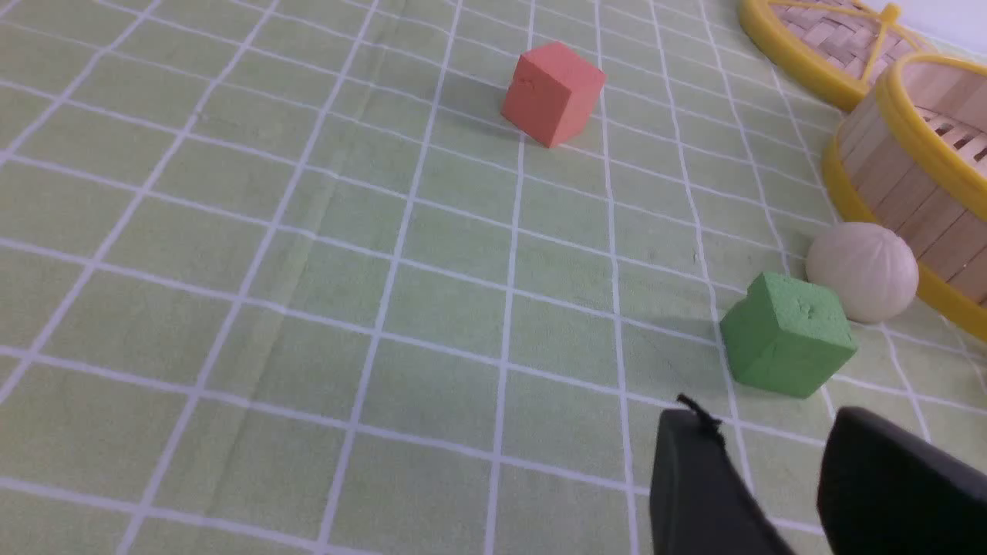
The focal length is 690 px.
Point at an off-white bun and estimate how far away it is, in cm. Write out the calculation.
Location: (861, 271)
Edge pixels: (825, 230), (906, 308)
Size in pixels = sqrt((906 - 825)**2 + (308 - 230)**2) = 112 px
Physical size ~ 5.3 cm
Distance from the camera = focal length * physical size / size in pixels = 690 * 5.3 / 112 = 32.7 cm
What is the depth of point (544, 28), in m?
0.454
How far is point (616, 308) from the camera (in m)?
0.297
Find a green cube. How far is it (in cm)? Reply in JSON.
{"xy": [786, 334], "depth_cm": 26.8}
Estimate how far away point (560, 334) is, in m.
0.277
